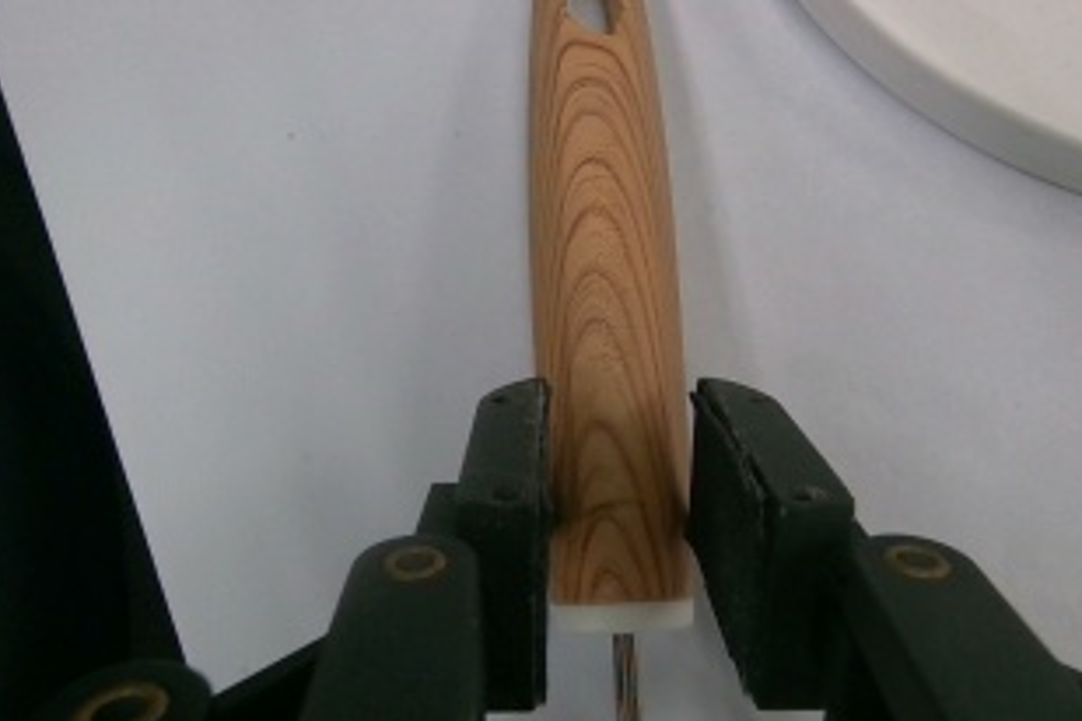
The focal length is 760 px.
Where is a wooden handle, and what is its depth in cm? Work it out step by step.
Location: (611, 344)
Edge pixels: (537, 319), (677, 310)
Size in the image = sqrt((677 - 537)**2 + (319 - 310)**2) = 140 px
Actual size ~ 2.2 cm
Distance from the camera = focal length * actual size / size in the image = 760 * 2.2 / 140 = 11.9 cm
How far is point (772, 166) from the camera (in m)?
0.133
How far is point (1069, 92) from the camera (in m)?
0.114
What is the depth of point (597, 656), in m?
0.131
